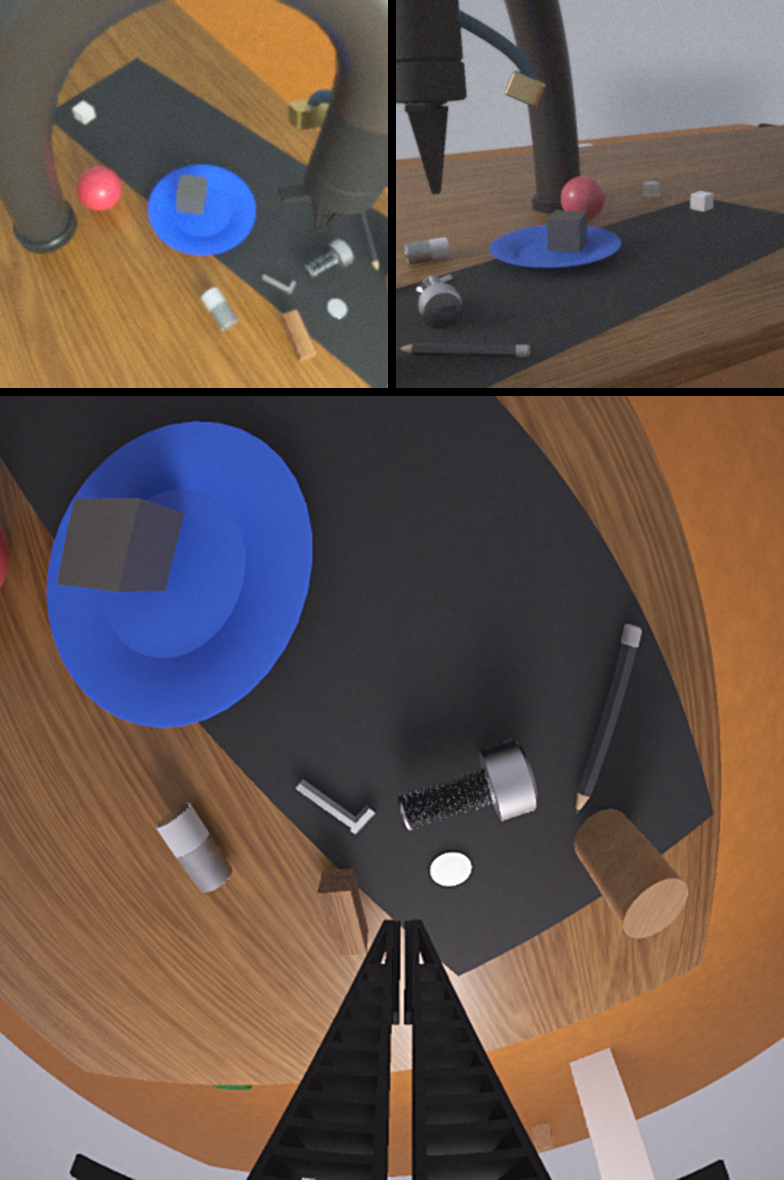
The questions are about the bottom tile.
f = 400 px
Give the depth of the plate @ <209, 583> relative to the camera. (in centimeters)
Approximately 16.9 centimeters.

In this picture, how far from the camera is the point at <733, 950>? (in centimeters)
Approximately 123.4 centimeters.

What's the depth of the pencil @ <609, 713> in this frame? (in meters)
Approximately 0.193 meters.

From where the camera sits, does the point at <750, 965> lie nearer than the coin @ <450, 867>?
No.

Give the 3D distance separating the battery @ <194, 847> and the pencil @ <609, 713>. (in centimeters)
Approximately 24.4 centimeters.

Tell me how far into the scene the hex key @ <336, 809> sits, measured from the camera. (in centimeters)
Approximately 22.1 centimeters.

